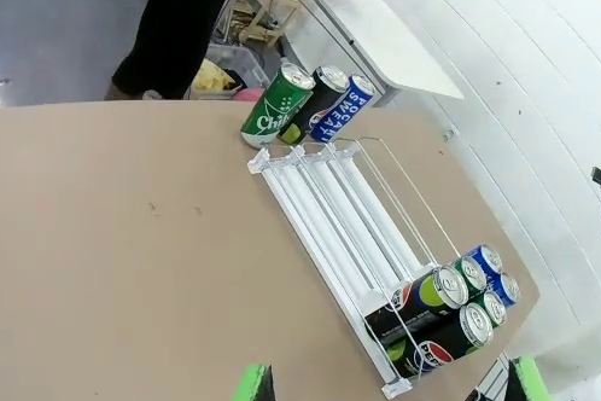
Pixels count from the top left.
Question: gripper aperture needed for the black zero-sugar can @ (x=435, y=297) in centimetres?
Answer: 5.6 cm

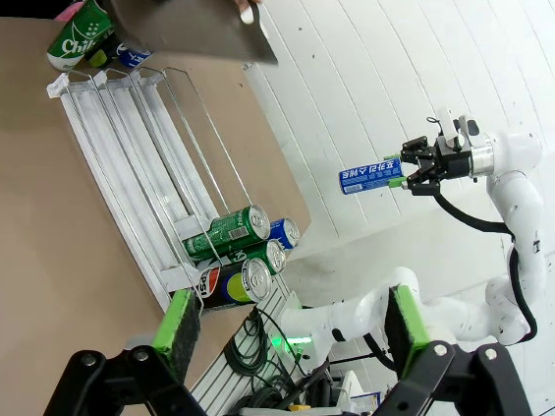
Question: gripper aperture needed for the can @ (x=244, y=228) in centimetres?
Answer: 4.9 cm

